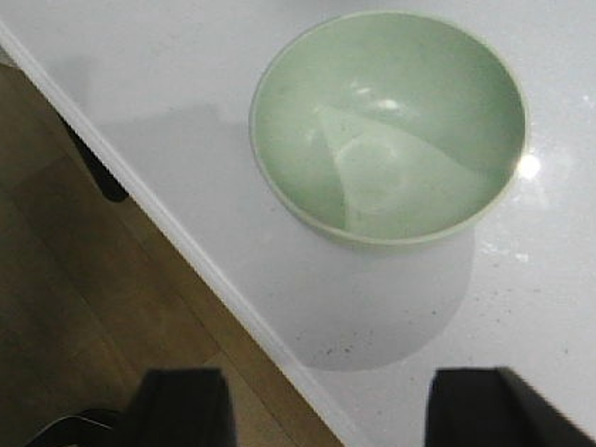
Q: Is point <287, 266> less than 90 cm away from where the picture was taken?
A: Yep.
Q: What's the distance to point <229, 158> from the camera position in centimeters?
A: 40.2 cm.
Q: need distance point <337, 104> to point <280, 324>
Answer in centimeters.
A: 12.4 cm.
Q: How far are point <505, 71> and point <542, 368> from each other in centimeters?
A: 14.6 cm.
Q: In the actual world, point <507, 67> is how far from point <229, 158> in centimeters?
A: 15.9 cm.
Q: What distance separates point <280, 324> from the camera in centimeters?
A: 35.8 cm.
